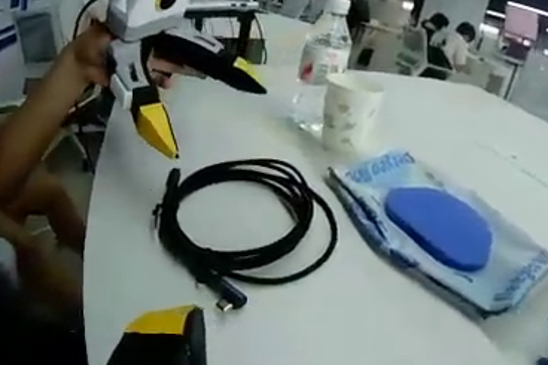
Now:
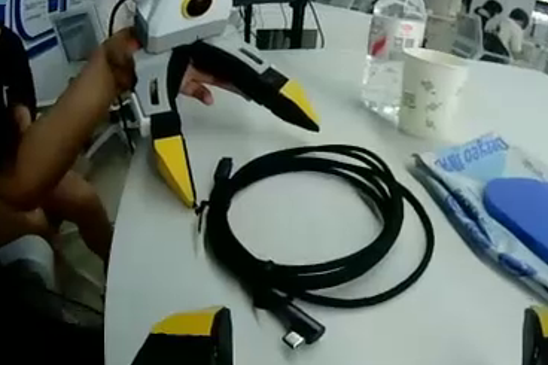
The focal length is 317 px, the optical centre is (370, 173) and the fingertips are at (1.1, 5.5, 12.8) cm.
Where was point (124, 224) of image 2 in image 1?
[95, 220]
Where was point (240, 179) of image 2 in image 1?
[186, 187]
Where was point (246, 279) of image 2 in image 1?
[191, 264]
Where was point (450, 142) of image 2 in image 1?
[363, 156]
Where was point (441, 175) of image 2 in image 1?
[349, 184]
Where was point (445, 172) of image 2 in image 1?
[353, 182]
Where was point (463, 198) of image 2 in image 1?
[365, 204]
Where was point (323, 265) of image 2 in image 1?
[248, 251]
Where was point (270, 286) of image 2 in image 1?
[208, 267]
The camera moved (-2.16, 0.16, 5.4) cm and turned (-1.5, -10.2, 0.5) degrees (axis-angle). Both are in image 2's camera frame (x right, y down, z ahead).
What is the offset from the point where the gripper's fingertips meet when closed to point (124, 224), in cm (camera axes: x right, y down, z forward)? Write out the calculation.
In image 1: (95, 220)
Lens distortion: too large to triangulate
Depth ≈ 15.9 cm
Right of the camera ≈ -16.1 cm
Down from the camera ≈ 3.3 cm
Offset = (right, down, depth) − fingertips = (-16.1, 3.3, 15.9) − (1.1, 5.5, 12.8) = (-17.2, -2.2, 3.1) cm
If I closed now, would that point be between the fingertips? no
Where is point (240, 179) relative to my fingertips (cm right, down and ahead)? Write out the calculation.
In image 1: (186, 187)
Lens distortion: too large to triangulate
Depth ≈ 20.3 cm
Right of the camera ≈ -8.8 cm
Down from the camera ≈ 0.4 cm
Offset = (right, down, depth) − fingertips = (-8.8, 0.4, 20.3) − (1.1, 5.5, 12.8) = (-9.9, -5.1, 7.5) cm
If I closed now, would that point be between the fingertips? no
